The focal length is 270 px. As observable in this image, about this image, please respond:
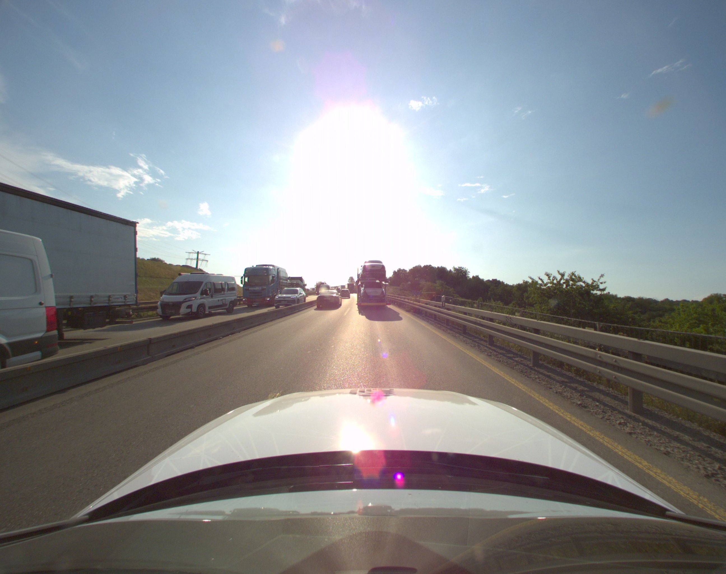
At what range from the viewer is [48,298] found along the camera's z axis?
4.82m

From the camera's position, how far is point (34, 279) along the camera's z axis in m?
4.64

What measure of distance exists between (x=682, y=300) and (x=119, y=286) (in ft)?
106

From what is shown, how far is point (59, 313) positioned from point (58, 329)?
0.28 metres

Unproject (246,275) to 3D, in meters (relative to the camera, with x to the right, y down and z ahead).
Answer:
(-10.67, -0.90, 23.72)

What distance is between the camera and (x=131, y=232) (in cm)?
951

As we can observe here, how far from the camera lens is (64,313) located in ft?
16.5

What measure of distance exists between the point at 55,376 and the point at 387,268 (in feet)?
55.8

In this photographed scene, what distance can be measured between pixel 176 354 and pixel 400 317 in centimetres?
995

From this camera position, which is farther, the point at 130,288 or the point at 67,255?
the point at 130,288

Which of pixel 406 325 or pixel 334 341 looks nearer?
pixel 334 341

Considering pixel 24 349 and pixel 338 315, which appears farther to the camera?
pixel 338 315

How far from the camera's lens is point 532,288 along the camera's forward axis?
68.9ft

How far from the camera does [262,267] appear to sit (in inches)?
948

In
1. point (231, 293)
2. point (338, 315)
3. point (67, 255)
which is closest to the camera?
point (67, 255)

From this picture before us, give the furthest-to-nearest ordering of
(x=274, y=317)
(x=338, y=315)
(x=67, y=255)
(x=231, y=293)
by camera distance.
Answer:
(x=231, y=293)
(x=338, y=315)
(x=274, y=317)
(x=67, y=255)

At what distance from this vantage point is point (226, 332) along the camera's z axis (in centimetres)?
899

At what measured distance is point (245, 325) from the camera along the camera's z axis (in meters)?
10.5

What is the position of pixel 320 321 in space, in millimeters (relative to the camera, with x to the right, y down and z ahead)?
(-2282, 1696, 13031)

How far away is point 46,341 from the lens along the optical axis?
4684mm

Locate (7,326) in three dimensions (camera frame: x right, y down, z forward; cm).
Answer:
(-561, 62, 422)

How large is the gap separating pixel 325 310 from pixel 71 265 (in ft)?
49.4

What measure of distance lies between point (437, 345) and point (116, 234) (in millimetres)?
10810
